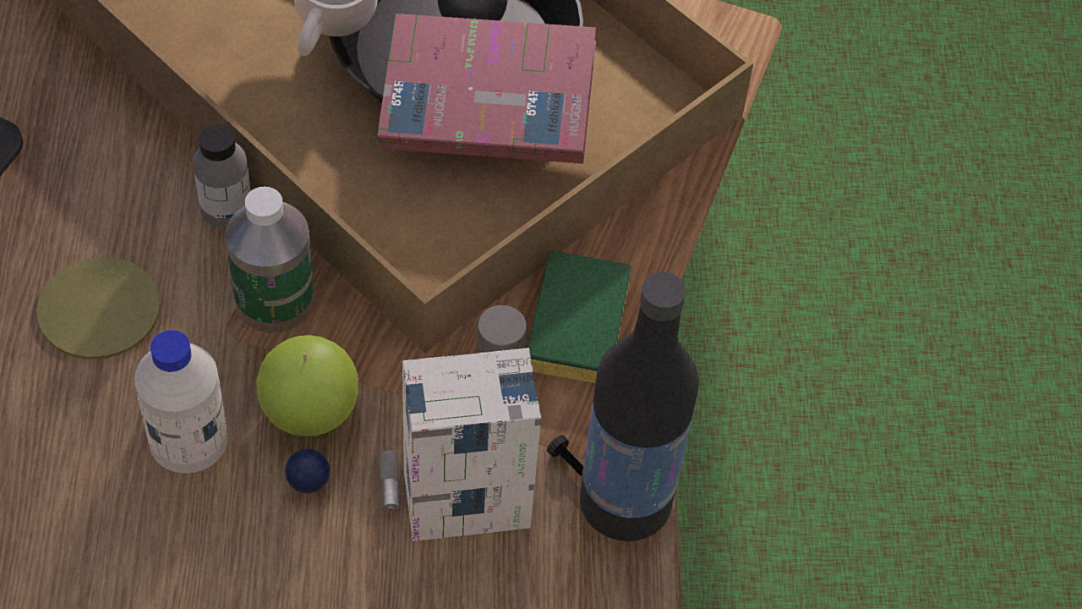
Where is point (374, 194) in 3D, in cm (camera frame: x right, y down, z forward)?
(-15.0, -9.9, 172.3)

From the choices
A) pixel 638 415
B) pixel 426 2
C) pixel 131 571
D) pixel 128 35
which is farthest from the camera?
pixel 426 2

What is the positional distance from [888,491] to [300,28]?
1.093 meters

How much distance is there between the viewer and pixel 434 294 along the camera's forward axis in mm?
1577

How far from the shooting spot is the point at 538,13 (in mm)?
1853

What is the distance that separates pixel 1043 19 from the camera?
3.009 metres

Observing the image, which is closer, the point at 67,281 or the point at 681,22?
the point at 67,281

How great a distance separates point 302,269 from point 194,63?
0.317 m

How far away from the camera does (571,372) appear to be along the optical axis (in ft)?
5.303

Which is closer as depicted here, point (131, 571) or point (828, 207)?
point (131, 571)

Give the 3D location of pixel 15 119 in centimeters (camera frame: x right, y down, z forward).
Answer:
(-48.3, -17.0, 175.5)

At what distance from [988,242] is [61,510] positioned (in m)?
1.618

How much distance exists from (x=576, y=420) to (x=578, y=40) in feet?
1.160

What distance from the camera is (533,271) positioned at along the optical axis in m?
1.686

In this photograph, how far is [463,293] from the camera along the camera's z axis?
5.291 feet

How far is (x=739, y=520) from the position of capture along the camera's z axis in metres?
2.477

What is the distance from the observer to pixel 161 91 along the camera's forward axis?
175.4cm
